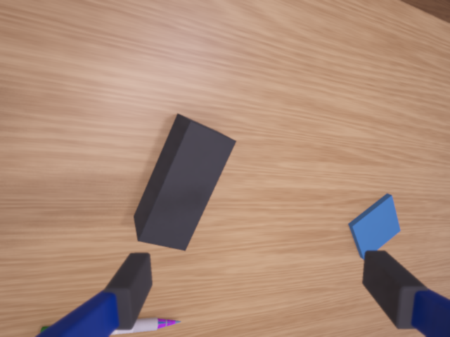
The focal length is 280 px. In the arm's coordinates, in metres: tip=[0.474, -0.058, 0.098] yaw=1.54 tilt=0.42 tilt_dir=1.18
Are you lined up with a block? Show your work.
Block: at (181, 184)
Where the gripper would land: (188, 178)
Offset right in the image ≈ -0.006 m
Offset up in the image ≈ -0.004 m
Image right, in the arm's axes = (cos(yaw), sin(yaw)) = (cos(1.54), sin(1.54)) = (0.031, 1.000)
Image up, in the arm's axes = (-sin(yaw), cos(yaw)) = (-1.000, 0.031)
Move = offset right × image right + offset up × image up = -0.006 × (0.031, 1.000) + (-0.004) × (-1.000, 0.031) = (0.004, -0.006) m
New position = tip + move = (0.474, -0.058) + (0.004, -0.006) = (0.478, -0.064) m
Distance to move = √(0.004² + (-0.006)²) = 0.007 m
Lined up (within 0.02 m)? 0.007 < 0.02, so yes
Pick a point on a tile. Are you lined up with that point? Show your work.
Tile: at (375, 225)
Where the gripper would land: (188, 178)
Offset right in the image ≈ 0.269 m
Offset up in the image ≈ -0.127 m
Image right, in the arm's axes = (cos(yaw), sin(yaw)) = (cos(1.54), sin(1.54)) = (0.031, 1.000)
Image up, in the arm's axes = (-sin(yaw), cos(yaw)) = (-1.000, 0.031)
Move = offset right × image right + offset up × image up = 0.269 × (0.031, 1.000) + (-0.127) × (-1.000, 0.031) = (0.135, 0.265) m
New position = tip + move = (0.474, -0.058) + (0.135, 0.265) = (0.609, 0.207) m
Distance to move = √(0.135² + 0.265²) = 0.297 m
Lined up (within 0.02 m)? 0.297 ≥ 0.02, so no
